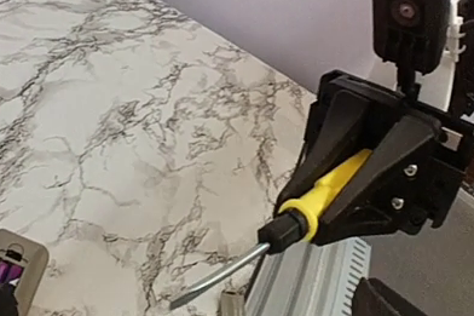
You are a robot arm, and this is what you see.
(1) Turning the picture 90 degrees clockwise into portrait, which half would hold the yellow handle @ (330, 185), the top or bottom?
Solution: bottom
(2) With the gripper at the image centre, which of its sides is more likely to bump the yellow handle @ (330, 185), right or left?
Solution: right
